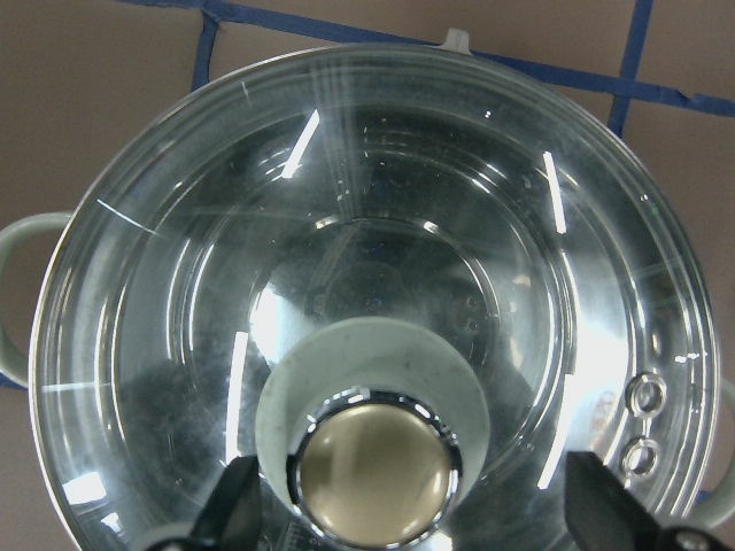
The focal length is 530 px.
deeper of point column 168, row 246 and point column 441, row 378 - Point column 168, row 246
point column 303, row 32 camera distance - 30.2 centimetres
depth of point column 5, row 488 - 33.3 centimetres
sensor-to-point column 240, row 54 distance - 30.3 centimetres
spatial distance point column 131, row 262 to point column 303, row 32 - 17.9 centimetres
